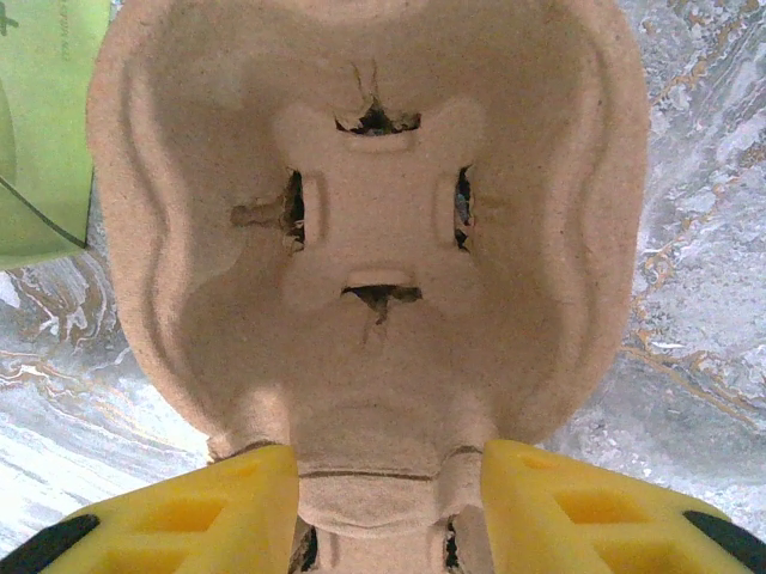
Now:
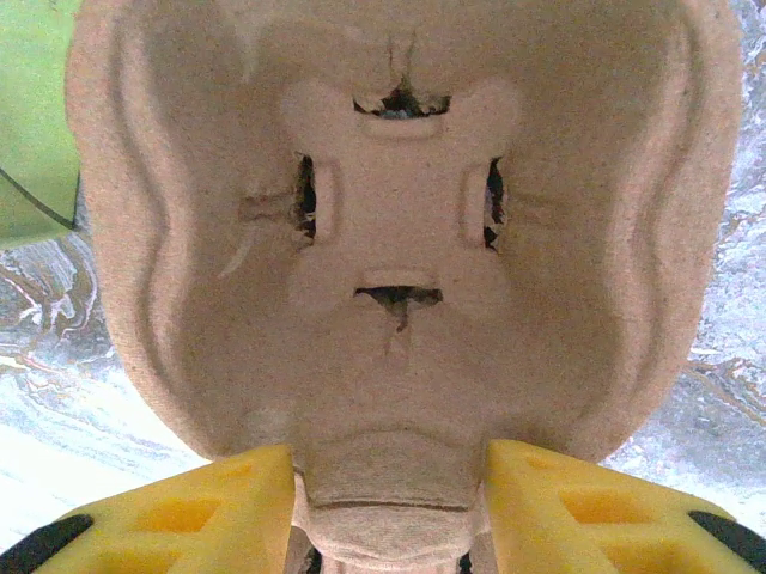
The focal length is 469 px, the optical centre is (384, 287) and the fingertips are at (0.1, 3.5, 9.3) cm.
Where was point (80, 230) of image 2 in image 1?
[91, 249]
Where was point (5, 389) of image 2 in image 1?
[27, 395]
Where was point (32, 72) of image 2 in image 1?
[49, 111]
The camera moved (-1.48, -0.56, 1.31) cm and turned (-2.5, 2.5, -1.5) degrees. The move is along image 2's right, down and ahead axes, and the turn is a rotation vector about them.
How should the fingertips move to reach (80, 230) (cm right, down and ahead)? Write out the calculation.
In image 1: (91, 249)
Lens distortion: small
Corrected for the turn = (91, 249) rotated by (2.5, -2.5, 1.5) degrees = (62, 219)
Shift in x = 62 - 80 = -18 px
Pixels from centre = 62 - 384 = -322 px
Depth = (focal length * move right - pixels from centre * move ahead) / shift = (469 * (-1.48) - (-322) * 1.31) / (-18) = (-694.12 - (-421.82)) / (-18) = -272.3 / (-18) = 15.1 cm
Right of the camera = (x - centre x) * depth / focal length = (80 - 384) * 15.1 / 469 = -9.8 cm
Down from the camera = (y - centre y) * depth / focal length = (230 - 287) * 15.1 / 469 = -1.8 cm
From the fingertips = (right, down, depth) - fingertips = (-9.8, -1.8, 15.1) - (0.1, 3.5, 9.3) = (-9.9, -5.3, 5.8) cm
Would the fingertips close on that exact spot? no
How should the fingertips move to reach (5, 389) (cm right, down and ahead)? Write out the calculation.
In image 1: (27, 395)
Lens distortion: small
Corrected for the turn = (27, 395) rotated by (2.5, -2.5, 1.5) degrees = (-6, 367)
Shift in y = 367 - 389 = -22 px
Pixels from centre = 367 - 287 = 80 px
Depth = (focal length * move down - pixels from centre * move ahead) / shift = (469 * (-0.56) - 80 * 1.31) / (-22) = (-262.64 - 104.8) / (-22) = -367.44 / (-22) = 16.7 cm
Right of the camera ~ -13.7 cm
Down from the camera ~ 3.7 cm
From the fingertips = (right, down, depth) - fingertips = (-13.7, 3.7, 16.7) - (0.1, 3.5, 9.3) = (-13.8, 0.2, 7.4) cm
Would the fingertips close on that exact spot? no
